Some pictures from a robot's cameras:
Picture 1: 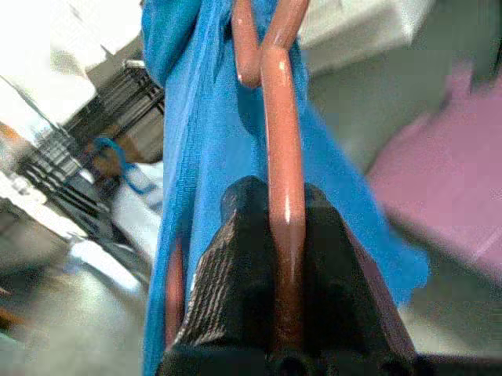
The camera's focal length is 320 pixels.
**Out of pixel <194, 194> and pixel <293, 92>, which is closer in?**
pixel <293, 92>

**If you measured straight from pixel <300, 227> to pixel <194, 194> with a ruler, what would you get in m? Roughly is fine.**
0.06

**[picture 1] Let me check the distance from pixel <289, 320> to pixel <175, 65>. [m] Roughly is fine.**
0.16

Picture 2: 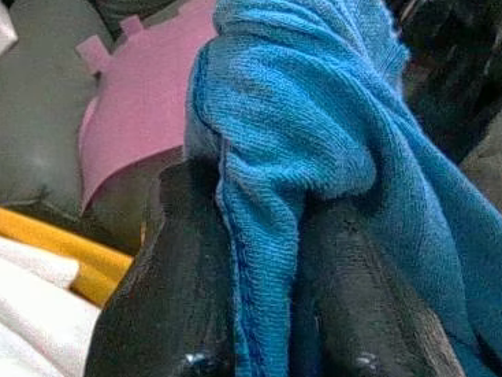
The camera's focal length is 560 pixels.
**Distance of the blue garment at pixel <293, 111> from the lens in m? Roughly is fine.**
0.08

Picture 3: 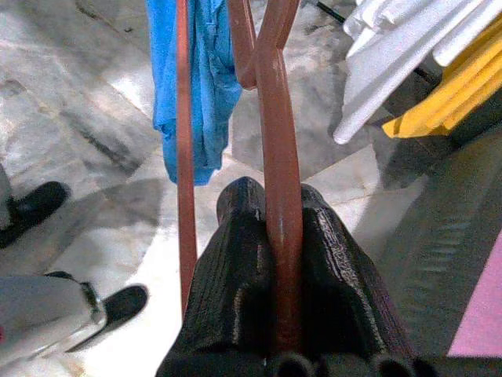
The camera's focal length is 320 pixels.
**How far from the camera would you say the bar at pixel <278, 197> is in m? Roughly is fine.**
0.07

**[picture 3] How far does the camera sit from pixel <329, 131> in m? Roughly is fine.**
1.00

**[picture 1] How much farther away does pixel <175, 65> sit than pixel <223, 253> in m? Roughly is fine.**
0.12

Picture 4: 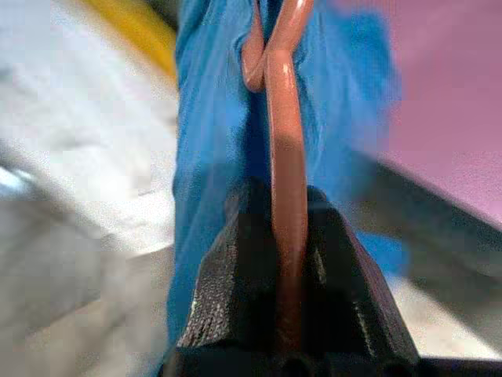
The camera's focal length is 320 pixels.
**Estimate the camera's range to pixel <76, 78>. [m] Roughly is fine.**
0.52

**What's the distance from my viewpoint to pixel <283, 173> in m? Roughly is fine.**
0.07

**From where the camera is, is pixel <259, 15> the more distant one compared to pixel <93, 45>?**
No

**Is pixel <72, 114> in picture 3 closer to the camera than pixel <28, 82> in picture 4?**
No

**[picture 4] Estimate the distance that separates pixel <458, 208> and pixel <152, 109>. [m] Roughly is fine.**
0.52

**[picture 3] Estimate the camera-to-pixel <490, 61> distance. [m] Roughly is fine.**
0.57

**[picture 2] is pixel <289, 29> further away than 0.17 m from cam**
No

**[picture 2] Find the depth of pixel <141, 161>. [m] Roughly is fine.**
0.81

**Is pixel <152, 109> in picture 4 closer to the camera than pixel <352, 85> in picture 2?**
No

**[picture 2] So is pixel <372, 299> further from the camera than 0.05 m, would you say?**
Yes

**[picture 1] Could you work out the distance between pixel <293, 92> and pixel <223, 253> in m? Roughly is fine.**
0.04

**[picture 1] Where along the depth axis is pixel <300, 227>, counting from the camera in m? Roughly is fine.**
0.07

